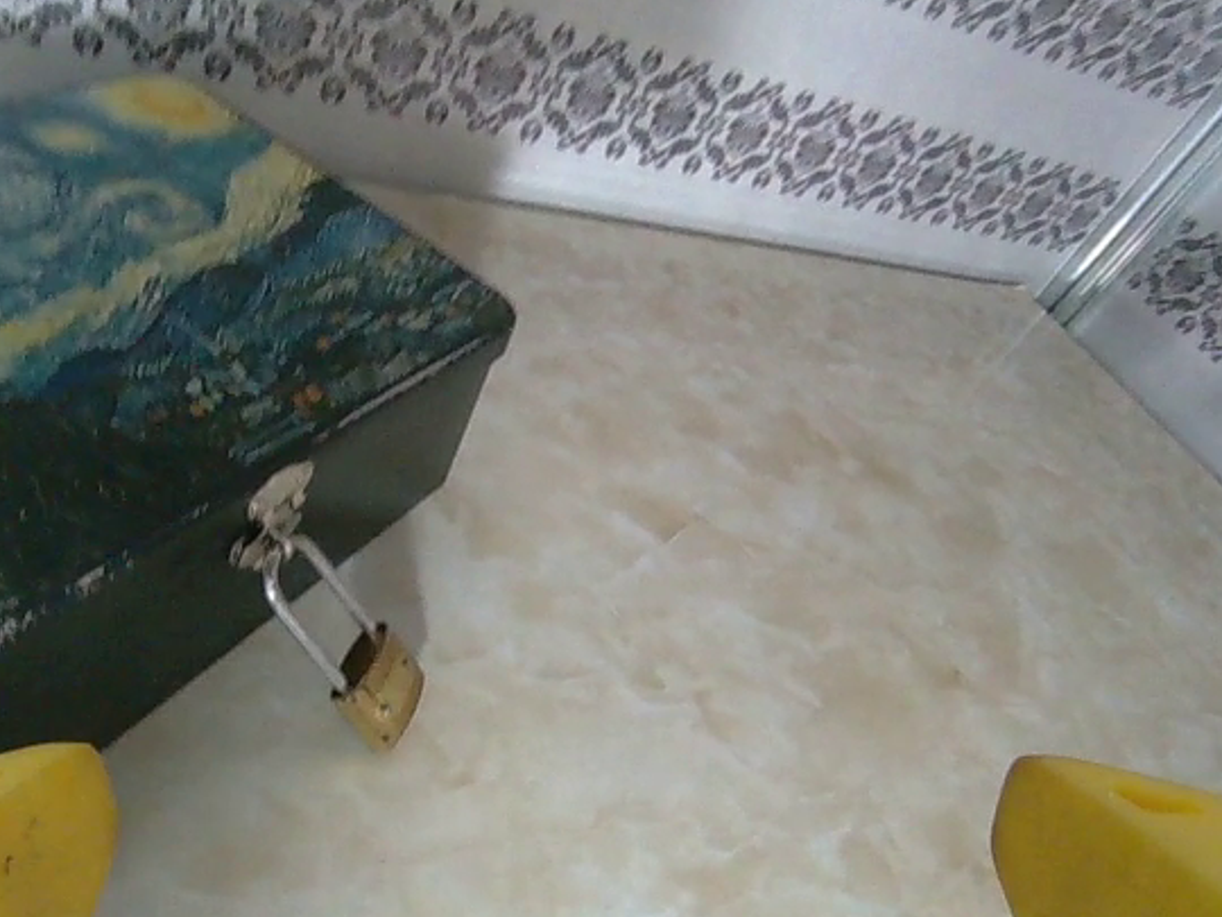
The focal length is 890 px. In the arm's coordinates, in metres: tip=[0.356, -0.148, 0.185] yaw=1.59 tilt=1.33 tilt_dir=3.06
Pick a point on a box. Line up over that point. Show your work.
Box: pixel (66, 442)
Where the gripper would land: below the image
Gap right in the image ≈ -0.091 m
Gap up in the image ≈ 0.113 m
Image right, in the arm's axes = (cos(yaw), sin(yaw)) = (cos(1.59), sin(1.59)) = (-0.019, 1.000)
Image up, in the arm's axes = (-sin(yaw), cos(yaw)) = (-1.000, -0.019)
Move = gap right × image right + gap up × image up = -0.091 × (-0.019, 1.000) + 0.113 × (-1.000, -0.019) = (-0.111, -0.093) m
Goal = tip + move = (0.356, -0.148) + (-0.111, -0.093) = (0.245, -0.241) m
Length of the move = √((-0.111)² + (-0.093)²) = 0.145 m
Lined up before the move (within 0.02 m)? 0.145 ≥ 0.02, so no
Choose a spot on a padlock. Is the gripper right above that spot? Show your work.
Padlock: pixel (383, 689)
Where the gripper would land: below the image
Gap right in the image ≈ 0.003 m
Gap up in the image ≈ 0.110 m
Image right, in the arm's axes = (cos(yaw), sin(yaw)) = (cos(1.59), sin(1.59)) = (-0.019, 1.000)
Image up, in the arm's axes = (-sin(yaw), cos(yaw)) = (-1.000, -0.019)
Move = gap right × image right + gap up × image up = 0.003 × (-0.019, 1.000) + 0.110 × (-1.000, -0.019) = (-0.110, 0.001) m
Goal = tip + move = (0.356, -0.148) + (-0.110, 0.001) = (0.246, -0.147) m
Length of the move = √((-0.110)² + 0.001²) = 0.110 m
Lined up (within 0.02 m)? 0.110 ≥ 0.02, so no
